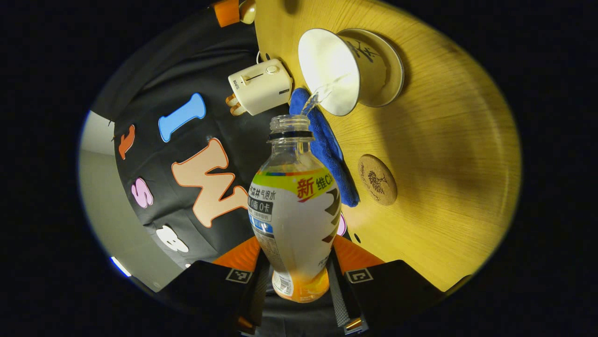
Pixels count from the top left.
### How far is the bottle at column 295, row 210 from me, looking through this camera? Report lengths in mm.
Approx. 73mm

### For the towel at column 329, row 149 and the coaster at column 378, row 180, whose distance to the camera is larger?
The towel

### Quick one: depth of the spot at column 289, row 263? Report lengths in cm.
Approx. 8.1cm

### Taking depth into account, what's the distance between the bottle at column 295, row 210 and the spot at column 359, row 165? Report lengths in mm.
Approx. 264mm

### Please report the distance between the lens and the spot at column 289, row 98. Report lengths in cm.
Approx. 54.7cm

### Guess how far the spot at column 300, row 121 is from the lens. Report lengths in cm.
Approx. 9.2cm

